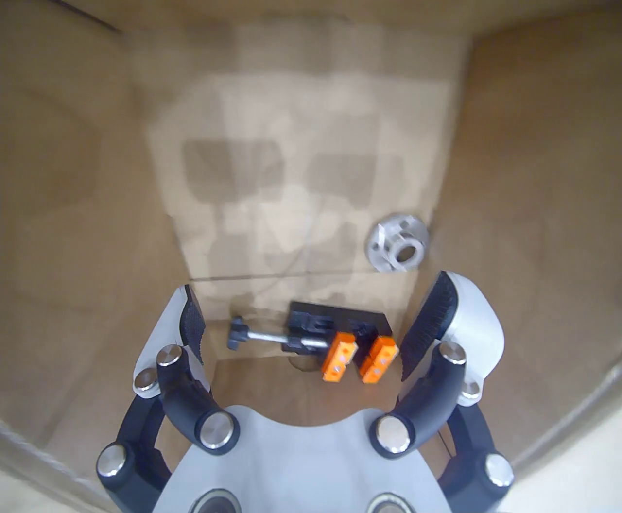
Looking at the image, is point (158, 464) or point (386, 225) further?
point (386, 225)

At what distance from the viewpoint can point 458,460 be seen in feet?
0.207

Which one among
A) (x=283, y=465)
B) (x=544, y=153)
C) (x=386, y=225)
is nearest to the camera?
(x=283, y=465)

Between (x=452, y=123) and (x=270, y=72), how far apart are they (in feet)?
0.451

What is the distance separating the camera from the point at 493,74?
136mm

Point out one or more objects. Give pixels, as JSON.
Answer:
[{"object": "metal flange", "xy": [399, 242]}, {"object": "small black vise", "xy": [340, 321]}]

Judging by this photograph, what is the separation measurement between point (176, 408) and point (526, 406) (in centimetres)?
18.4

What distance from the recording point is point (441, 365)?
0.222 ft

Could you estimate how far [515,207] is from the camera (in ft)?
0.439

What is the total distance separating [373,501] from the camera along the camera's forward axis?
50mm

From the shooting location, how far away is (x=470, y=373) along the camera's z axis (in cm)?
7.2

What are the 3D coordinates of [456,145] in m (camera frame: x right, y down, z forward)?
(0.116, -0.085, 0.176)

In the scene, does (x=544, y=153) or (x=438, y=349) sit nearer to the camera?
(x=438, y=349)

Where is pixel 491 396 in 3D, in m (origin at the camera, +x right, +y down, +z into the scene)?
(0.125, 0.097, 0.153)

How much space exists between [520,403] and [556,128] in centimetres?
15.6

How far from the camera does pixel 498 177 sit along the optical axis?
0.469ft

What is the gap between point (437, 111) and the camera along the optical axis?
0.542 ft
